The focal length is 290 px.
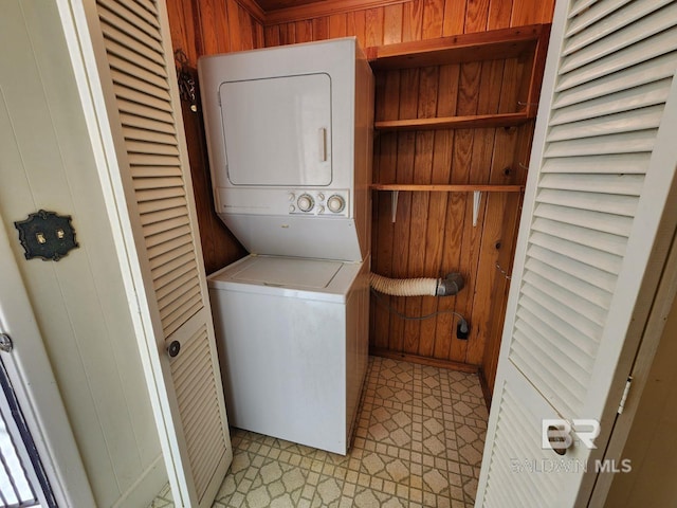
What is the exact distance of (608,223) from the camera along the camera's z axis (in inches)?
24.0

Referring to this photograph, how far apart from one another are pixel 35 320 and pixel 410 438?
6.25 feet

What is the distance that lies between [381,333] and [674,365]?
6.43 ft

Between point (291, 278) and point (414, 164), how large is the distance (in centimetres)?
124

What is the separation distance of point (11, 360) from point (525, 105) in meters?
2.61

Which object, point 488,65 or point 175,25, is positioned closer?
point 175,25

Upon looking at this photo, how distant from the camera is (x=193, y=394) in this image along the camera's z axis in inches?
49.7

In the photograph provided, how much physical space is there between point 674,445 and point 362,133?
154cm

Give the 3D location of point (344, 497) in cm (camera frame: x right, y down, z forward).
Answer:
(3, 123, 145)

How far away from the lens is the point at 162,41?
1.02 m

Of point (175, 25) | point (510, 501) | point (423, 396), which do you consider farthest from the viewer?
point (423, 396)

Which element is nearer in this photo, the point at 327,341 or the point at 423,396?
the point at 327,341

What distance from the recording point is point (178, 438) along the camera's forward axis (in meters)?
1.14

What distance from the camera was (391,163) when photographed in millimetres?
2121

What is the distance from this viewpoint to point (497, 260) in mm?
2068

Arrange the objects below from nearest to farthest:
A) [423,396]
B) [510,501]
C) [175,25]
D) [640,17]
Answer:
[640,17] < [510,501] < [175,25] < [423,396]

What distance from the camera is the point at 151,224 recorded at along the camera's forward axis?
100 centimetres

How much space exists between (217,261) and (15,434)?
102cm

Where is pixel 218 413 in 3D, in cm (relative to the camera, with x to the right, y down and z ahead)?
(-62, 82, 148)

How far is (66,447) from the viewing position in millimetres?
1049

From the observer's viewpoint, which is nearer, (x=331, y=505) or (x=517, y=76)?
(x=331, y=505)

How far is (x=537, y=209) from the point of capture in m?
0.82

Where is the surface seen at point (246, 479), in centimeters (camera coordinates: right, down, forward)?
(-49, 121, 154)
